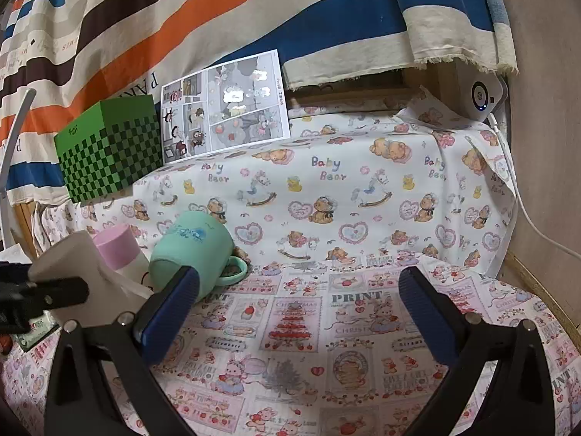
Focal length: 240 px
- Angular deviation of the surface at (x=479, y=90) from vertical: 2 deg
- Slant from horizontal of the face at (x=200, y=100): 72 deg
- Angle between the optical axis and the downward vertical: 66 deg
